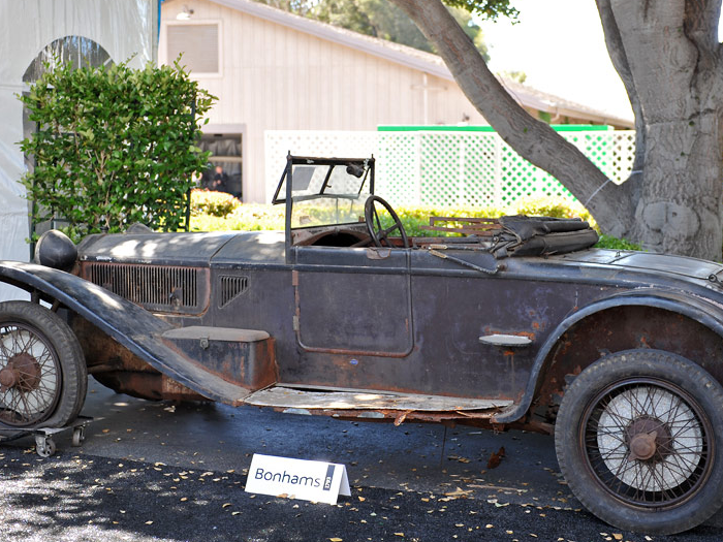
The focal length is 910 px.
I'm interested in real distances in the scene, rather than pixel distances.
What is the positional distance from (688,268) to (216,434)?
112 inches

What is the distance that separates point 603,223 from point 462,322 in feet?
16.8

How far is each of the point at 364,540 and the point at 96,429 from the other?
2295mm

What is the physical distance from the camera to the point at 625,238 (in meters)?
8.94

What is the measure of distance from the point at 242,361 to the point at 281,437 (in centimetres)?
84

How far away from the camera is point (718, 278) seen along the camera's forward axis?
433cm

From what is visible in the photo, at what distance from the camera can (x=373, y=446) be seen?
523 cm

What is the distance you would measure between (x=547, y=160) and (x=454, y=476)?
518 centimetres

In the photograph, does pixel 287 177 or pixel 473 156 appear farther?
pixel 473 156

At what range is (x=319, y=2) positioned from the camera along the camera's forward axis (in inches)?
1702

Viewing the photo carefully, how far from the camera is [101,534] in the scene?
394cm

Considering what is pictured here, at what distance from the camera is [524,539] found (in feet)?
12.8

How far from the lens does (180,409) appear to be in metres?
6.01

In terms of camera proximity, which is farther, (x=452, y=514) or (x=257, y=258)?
(x=257, y=258)

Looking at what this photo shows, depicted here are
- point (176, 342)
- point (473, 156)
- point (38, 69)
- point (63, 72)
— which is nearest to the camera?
point (176, 342)

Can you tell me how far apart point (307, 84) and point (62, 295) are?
17196mm

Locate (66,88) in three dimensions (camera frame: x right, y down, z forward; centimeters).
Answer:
(-242, -150, 751)

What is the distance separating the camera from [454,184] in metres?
16.6

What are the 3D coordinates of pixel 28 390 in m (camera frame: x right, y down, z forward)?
(-1.86, 0.67, 5.19)

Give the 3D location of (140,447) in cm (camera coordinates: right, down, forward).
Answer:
(-123, 99, 518)

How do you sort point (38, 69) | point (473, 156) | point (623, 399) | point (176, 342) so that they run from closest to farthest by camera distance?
1. point (623, 399)
2. point (176, 342)
3. point (38, 69)
4. point (473, 156)

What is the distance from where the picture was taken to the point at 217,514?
13.7 feet

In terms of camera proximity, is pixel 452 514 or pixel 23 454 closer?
pixel 452 514
